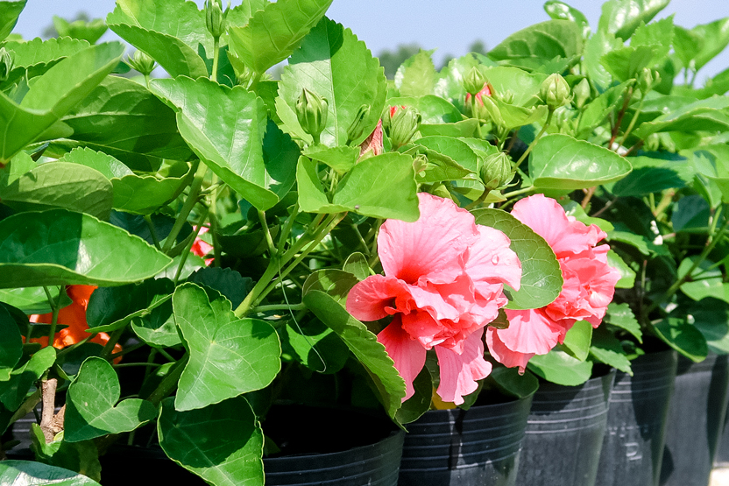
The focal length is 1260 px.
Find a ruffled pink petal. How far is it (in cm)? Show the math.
Position in the image: (427, 243)
Endpoints: (383, 267), (471, 216)
Apparent size = sqrt((471 - 383)^2 + (267 - 216)^2) = 102 px
Actual size: about 5.1 cm
Depth = focal length * actual size / apparent size = 1260 * 5.1 / 102 = 63.0 cm
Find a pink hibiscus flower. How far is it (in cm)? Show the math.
Position in the image: (439, 292)
Endpoints: (439, 396), (443, 199)
Apparent size = sqrt((443 - 439)^2 + (396 - 199)^2) = 197 px
Actual size: about 9.9 cm
Depth = focal length * actual size / apparent size = 1260 * 9.9 / 197 = 63.3 cm
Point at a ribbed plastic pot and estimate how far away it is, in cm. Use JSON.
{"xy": [555, 483], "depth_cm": 94.9}
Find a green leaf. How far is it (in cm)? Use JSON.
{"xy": [60, 252], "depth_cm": 53.6}
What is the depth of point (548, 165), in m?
0.752
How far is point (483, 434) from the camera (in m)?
0.831
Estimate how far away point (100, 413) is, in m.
0.603
